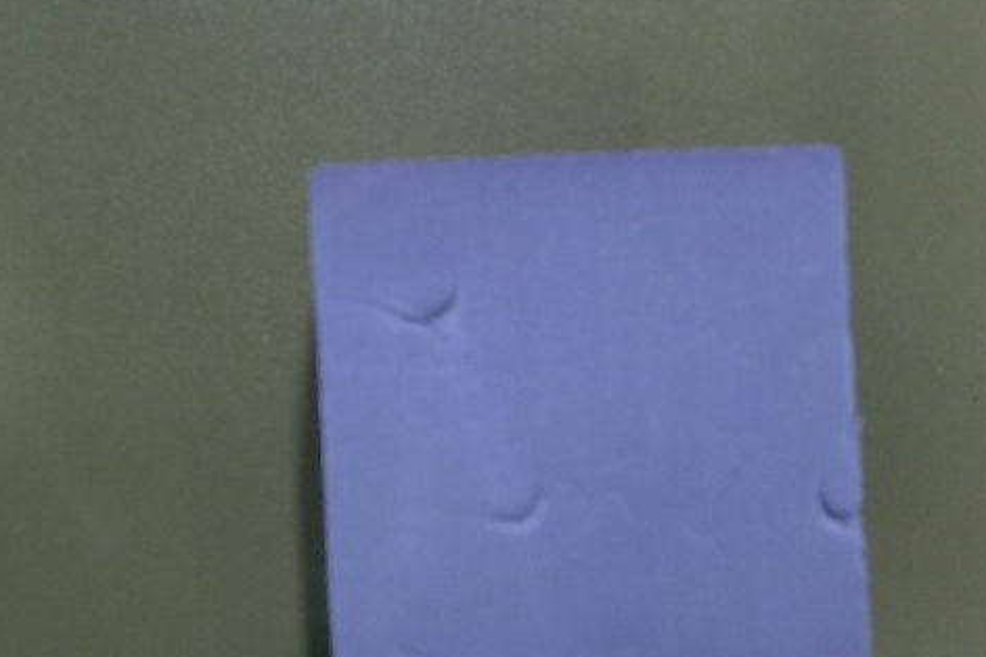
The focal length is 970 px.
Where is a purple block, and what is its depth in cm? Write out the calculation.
Pixel: (595, 471)
Opposite edges: (323, 432), (854, 405)
Apparent span = sqrt((854 - 323)**2 + (432 - 405)**2) = 532 px
Actual span ~ 6.0 cm
Depth = focal length * actual span / apparent span = 970 * 6.0 / 532 = 10.9 cm
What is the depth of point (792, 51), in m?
0.171
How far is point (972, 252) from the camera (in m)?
0.173
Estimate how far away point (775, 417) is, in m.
0.109
